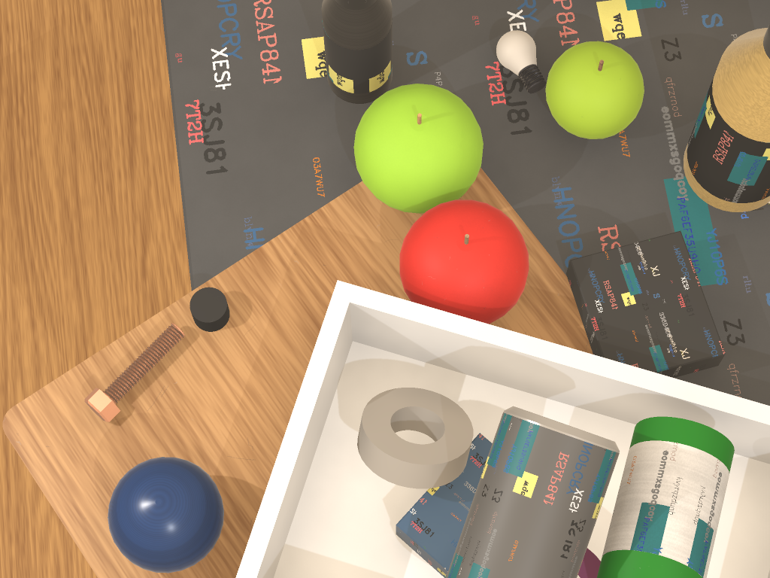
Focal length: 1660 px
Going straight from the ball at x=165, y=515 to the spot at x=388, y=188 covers 24.0cm.
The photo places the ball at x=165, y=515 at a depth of 93.1cm.
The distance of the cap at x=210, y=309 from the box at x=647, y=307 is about 26.7cm.
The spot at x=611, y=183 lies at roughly 107.0cm from the camera.
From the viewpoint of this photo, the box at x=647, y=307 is 101.3cm away.
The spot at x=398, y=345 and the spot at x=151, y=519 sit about 18.6cm from each other.
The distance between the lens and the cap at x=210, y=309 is 102.3cm.
